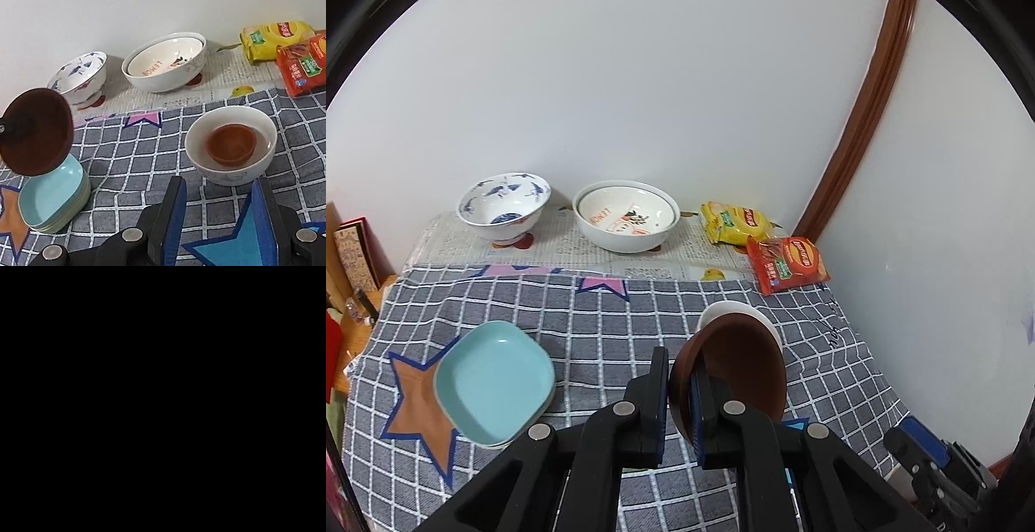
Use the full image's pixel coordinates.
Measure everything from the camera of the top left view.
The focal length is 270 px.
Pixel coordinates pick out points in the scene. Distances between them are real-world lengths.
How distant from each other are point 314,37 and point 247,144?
27.0cm

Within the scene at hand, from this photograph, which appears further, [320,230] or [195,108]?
[195,108]

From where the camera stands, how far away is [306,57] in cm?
41.4

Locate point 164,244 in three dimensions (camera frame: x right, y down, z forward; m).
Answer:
(-0.001, 0.035, 0.079)

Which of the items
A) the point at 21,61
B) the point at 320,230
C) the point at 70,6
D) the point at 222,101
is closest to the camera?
the point at 320,230

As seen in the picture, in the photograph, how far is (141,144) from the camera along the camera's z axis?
1.587 feet

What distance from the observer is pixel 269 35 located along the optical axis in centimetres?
52.0

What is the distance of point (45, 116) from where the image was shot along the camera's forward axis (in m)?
0.202

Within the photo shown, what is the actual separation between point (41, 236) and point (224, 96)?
16.67 inches

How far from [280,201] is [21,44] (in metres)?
0.793

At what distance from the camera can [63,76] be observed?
0.697m

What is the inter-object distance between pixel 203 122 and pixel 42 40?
1.899 ft

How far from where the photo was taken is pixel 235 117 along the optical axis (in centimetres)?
38.4

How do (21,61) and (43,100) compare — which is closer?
(43,100)

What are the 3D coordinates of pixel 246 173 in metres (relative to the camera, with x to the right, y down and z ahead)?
(0.098, 0.049, 0.302)

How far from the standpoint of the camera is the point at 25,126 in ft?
0.644

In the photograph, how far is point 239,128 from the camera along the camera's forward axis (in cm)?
37.9
